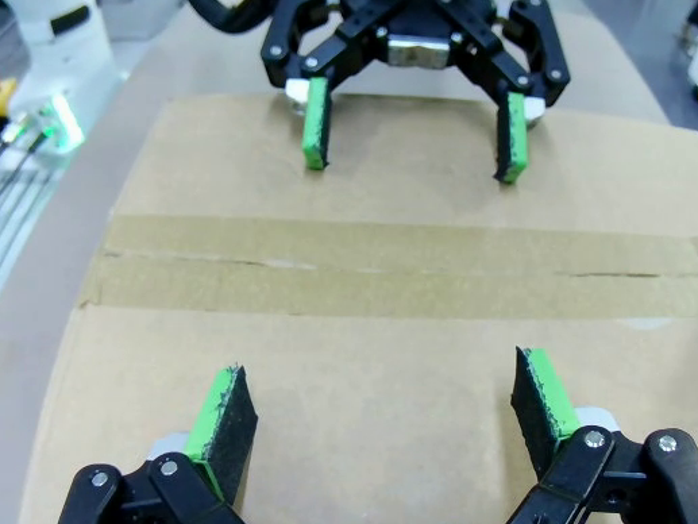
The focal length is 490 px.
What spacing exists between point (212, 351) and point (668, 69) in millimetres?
2839

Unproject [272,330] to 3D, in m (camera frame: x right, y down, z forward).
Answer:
(-0.028, 0.025, 0.175)

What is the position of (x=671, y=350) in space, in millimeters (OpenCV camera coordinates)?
(131, 37, 168)

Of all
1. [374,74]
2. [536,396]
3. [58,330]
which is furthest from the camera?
[374,74]

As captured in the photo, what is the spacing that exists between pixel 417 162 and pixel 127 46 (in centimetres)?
226.5

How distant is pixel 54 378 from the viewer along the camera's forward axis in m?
0.158

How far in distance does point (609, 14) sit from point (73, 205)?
314.8 cm

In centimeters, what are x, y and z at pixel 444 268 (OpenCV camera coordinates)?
(3.8, 0.2, 19.4)

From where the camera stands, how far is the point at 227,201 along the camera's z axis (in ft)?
0.703

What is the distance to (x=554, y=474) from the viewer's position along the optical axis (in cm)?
8.2

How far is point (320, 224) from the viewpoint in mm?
207

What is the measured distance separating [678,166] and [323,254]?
0.215m

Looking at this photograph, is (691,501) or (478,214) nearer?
(691,501)

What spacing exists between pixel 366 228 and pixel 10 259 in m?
0.491

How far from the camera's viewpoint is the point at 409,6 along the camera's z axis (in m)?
0.227

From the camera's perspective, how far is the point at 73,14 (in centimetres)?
46.1

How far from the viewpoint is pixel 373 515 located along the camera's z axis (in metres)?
0.134

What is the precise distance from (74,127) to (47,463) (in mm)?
557

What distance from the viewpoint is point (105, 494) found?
0.268 ft

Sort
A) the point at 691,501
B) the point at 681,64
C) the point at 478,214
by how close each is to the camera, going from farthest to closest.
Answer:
the point at 681,64 → the point at 478,214 → the point at 691,501

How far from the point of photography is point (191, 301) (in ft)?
0.596

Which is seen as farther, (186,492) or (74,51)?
(74,51)

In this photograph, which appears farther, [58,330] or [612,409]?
[58,330]
